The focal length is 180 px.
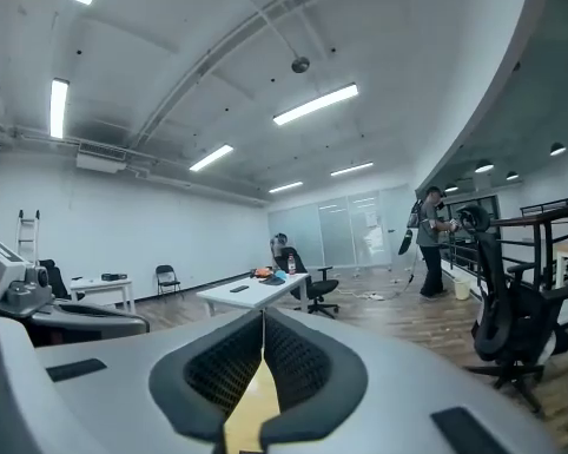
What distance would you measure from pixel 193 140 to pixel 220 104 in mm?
1375

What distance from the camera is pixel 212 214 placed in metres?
5.216

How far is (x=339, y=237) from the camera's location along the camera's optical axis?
5930 millimetres

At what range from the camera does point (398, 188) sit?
508.2cm

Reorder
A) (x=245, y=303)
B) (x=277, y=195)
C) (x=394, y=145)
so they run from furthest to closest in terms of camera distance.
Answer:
(x=277, y=195) > (x=394, y=145) > (x=245, y=303)

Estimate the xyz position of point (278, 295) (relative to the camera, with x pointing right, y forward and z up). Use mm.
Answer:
(-34, 1280, -508)

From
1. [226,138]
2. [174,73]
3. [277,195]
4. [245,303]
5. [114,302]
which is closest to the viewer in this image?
[245,303]

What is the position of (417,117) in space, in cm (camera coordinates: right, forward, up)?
(287.4, 295.2, 225.2)

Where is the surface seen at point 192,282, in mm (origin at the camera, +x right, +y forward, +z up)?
(-2447, 4346, -1529)

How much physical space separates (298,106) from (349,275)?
4179mm

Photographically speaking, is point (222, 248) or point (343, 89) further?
point (222, 248)

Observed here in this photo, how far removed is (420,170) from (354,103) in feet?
8.366

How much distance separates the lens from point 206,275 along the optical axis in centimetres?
475.0

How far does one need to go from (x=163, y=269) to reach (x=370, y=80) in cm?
581.5

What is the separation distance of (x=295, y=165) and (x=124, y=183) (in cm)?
513.3

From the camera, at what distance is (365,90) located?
9.096 ft

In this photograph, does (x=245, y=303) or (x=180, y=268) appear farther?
(x=180, y=268)

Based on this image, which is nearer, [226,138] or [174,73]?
[174,73]

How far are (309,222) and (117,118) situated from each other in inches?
240.60

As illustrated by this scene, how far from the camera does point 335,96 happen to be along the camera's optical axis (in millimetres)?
1941

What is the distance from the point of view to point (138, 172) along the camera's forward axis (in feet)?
9.739

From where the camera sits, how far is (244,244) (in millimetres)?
6230

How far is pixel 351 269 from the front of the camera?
5436 millimetres
